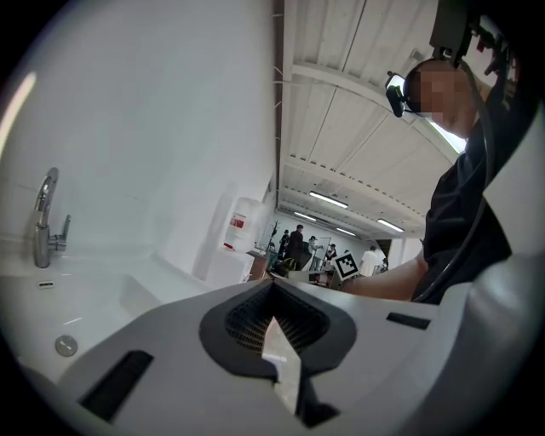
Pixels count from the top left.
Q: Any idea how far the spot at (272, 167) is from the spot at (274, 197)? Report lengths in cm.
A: 227.5 centimeters
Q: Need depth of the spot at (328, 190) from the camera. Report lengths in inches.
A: 149.1 inches
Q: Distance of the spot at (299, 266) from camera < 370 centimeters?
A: yes
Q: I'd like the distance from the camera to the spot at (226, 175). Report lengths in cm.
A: 107.7 centimeters
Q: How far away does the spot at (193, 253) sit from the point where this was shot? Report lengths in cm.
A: 93.7 centimeters
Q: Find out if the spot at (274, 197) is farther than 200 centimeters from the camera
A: yes
